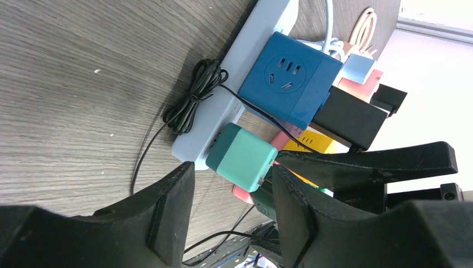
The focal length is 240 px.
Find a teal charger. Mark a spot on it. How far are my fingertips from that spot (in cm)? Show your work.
Where the fingertips would meet: at (232, 164), depth: about 14.9 cm
Teal charger: at (242, 156), depth: about 18.5 cm
Forward = object depth - fingertip depth = 18.5 - 14.9 = 3.6 cm
Right of the fingertips: about 0.7 cm
Down from the fingertips: about -0.2 cm
Distance = sqrt(forward^2 + right^2 + down^2) = sqrt(3.6^2 + 0.7^2 + (-0.2)^2) = 3.7 cm
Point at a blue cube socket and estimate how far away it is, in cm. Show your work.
Pixel: (293, 73)
Edge pixels: (255, 62), (326, 99)
Size in pixels = sqrt((326 - 255)^2 + (99 - 62)^2) = 80 px
Real size: about 6.0 cm
Depth = focal length * real size / size in pixels = 240 * 6.0 / 80 = 18.0 cm
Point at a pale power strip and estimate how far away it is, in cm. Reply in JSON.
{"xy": [273, 16], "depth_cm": 19.6}
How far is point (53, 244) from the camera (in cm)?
3.8
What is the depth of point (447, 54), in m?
0.748
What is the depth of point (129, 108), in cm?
16.6
